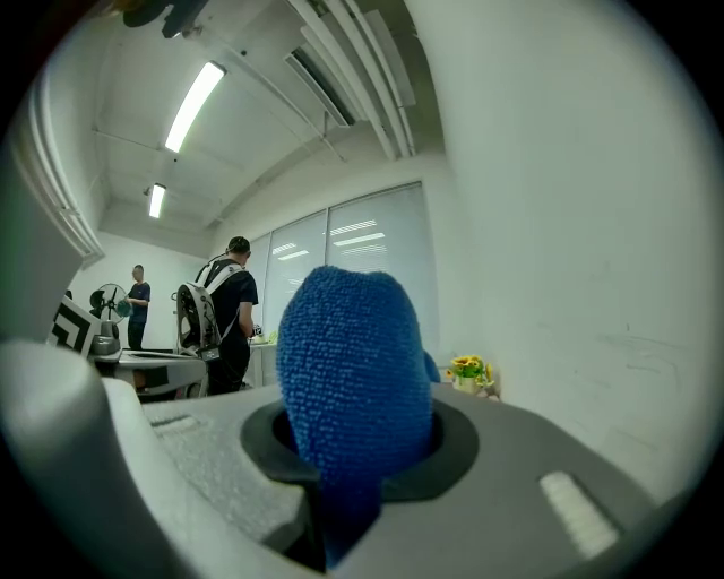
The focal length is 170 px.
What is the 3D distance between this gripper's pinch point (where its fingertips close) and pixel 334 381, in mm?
59

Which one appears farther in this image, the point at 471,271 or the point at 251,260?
the point at 251,260

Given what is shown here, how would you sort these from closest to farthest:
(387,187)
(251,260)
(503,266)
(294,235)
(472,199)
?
1. (503,266)
2. (472,199)
3. (387,187)
4. (294,235)
5. (251,260)

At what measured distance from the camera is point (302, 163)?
7.624 feet

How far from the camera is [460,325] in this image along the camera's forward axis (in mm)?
1132

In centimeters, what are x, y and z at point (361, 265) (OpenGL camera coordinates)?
(-1.8, 22.7, -161.7)

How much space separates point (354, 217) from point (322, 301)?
1.85 metres

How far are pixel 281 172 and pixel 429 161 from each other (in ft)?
8.21

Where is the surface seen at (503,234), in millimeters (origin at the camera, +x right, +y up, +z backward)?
(541, 209, -532)

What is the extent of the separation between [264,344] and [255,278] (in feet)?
4.14

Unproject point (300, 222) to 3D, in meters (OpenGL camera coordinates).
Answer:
(-0.833, 0.886, -2.104)

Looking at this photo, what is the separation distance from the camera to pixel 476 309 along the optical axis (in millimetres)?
1069

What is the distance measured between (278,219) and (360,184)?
1.36 m

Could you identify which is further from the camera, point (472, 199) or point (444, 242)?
point (444, 242)

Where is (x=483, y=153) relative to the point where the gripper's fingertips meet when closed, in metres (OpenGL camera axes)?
(0.519, 0.632, -0.415)

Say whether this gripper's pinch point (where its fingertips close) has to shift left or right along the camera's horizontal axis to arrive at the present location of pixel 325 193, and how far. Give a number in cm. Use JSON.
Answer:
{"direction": "left", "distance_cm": 47.1}

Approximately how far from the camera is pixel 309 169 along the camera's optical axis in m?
2.21

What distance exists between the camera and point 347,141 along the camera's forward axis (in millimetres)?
1964

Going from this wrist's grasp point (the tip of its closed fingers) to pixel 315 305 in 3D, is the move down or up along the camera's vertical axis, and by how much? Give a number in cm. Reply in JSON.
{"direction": "up", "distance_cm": 4.7}

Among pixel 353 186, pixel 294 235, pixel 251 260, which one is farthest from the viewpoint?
pixel 251 260

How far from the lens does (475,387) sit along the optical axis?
0.58m

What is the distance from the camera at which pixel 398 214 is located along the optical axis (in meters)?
1.53

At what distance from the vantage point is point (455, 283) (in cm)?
119.5

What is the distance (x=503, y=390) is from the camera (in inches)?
19.82

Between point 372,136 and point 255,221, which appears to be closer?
point 372,136

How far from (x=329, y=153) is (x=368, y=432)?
2910 millimetres

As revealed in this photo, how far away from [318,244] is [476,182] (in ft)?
5.30
